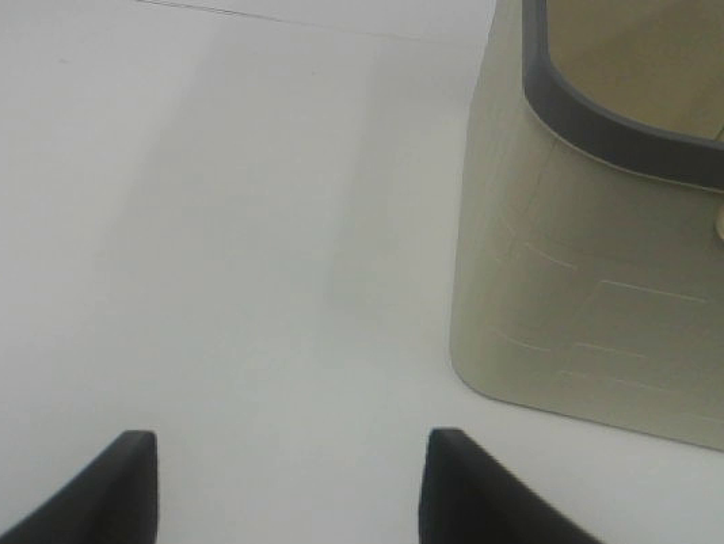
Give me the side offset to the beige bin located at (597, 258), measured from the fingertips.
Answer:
14.3 cm right or so.
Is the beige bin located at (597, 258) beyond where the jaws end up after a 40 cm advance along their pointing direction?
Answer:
No.
